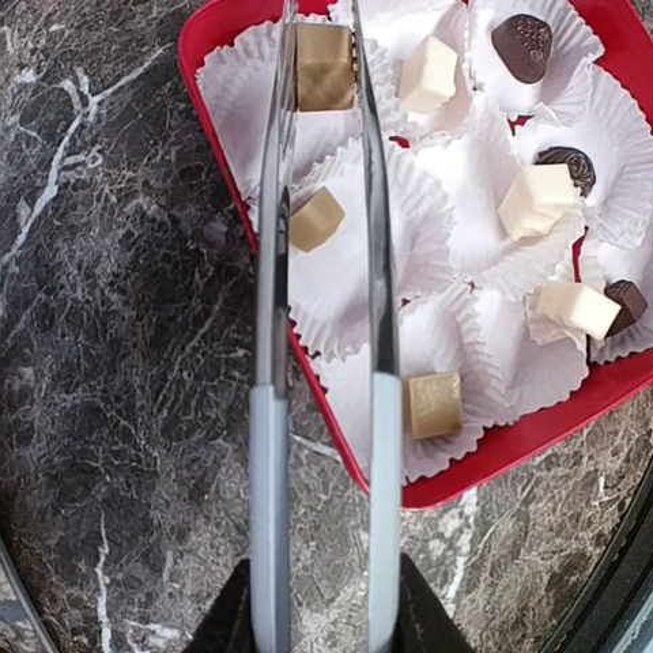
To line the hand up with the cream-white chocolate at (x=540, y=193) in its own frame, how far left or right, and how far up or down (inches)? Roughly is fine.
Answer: In the tool frame, pointing the fingers straight at the cream-white chocolate at (x=540, y=193) calls for a shift of 3 in to the right and 3 in up.
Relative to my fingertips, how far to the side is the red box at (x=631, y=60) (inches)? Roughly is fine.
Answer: 5 in to the right to line up with the red box at (x=631, y=60).
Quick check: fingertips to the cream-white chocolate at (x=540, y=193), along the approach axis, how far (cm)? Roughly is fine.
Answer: About 10 cm.
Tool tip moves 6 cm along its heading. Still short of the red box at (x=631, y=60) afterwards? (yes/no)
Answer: Yes
